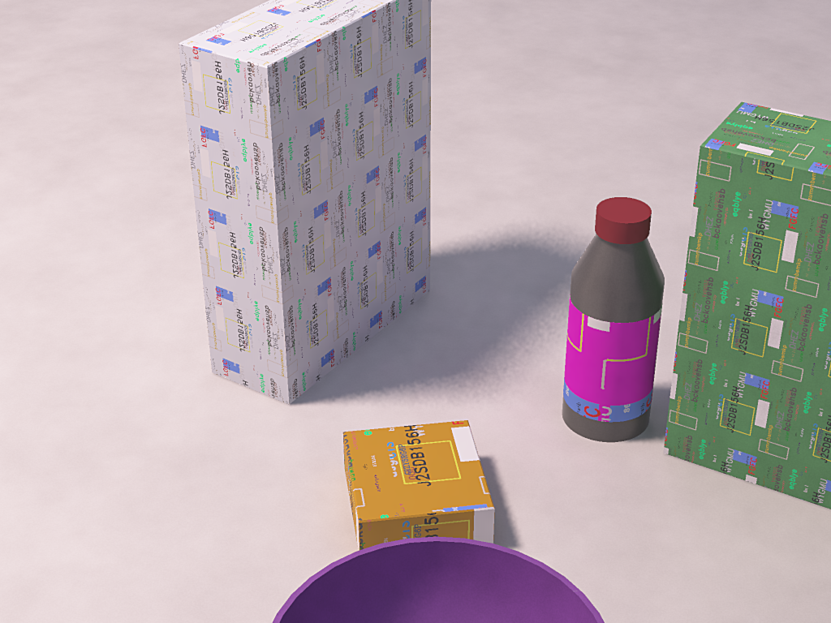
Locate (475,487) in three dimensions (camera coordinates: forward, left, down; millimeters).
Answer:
(732, -32, 93)

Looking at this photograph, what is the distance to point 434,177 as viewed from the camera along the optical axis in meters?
1.092

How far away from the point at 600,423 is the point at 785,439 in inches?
4.21

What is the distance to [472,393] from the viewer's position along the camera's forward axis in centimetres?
84.8

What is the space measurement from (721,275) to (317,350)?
257 mm

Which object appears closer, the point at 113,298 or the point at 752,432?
the point at 752,432

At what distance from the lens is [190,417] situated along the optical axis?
0.829 meters

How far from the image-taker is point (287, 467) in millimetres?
789

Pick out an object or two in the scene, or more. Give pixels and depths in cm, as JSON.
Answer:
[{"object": "bottle", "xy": [613, 326], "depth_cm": 76.4}]

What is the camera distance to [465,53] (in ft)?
4.278

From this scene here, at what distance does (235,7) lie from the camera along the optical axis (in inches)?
55.46

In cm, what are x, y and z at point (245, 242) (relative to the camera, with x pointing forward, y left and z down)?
(79.3, 9.8, -3.9)

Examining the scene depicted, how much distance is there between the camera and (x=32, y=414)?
2.731 ft

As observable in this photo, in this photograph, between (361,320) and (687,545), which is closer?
(687,545)

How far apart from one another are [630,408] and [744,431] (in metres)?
0.068

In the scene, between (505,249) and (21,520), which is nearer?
(21,520)

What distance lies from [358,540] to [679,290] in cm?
33.7

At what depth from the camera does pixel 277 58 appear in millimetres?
730
